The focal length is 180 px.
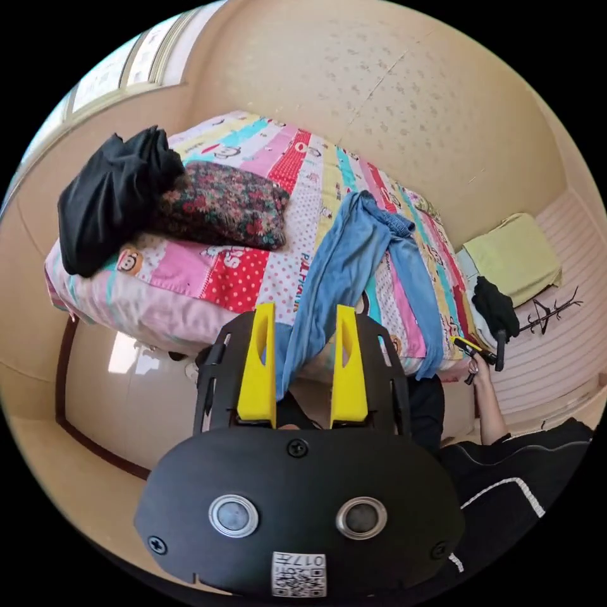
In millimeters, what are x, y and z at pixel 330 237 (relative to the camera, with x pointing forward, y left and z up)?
(489, -71, 211)

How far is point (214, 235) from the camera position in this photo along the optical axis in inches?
13.47

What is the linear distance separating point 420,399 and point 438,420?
10.9cm

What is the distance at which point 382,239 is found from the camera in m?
0.651

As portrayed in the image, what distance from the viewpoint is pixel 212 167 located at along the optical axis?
0.359m

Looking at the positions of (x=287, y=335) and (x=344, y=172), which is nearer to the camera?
(x=287, y=335)

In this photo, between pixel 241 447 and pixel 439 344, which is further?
pixel 439 344

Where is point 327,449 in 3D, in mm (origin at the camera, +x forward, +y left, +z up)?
(46, -7, -43)

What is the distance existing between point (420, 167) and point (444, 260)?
3.126 feet

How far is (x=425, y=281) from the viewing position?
68.2cm

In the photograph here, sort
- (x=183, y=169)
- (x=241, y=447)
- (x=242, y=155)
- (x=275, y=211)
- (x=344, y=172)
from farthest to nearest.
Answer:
1. (x=344, y=172)
2. (x=242, y=155)
3. (x=275, y=211)
4. (x=183, y=169)
5. (x=241, y=447)

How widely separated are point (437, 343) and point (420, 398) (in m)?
0.211

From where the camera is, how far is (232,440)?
0.151 ft

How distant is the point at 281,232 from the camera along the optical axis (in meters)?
0.392

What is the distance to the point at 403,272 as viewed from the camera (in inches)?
25.03

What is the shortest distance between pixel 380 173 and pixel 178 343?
176.0 centimetres

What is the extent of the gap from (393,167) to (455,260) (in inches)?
38.44

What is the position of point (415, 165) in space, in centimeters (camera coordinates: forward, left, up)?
(109.7, -98.7, 129.4)

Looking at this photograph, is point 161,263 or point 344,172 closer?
point 161,263

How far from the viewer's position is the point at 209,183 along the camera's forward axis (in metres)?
0.324

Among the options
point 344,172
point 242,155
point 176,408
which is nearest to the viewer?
point 242,155

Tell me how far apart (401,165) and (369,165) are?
1.060 feet

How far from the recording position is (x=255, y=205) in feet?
1.279
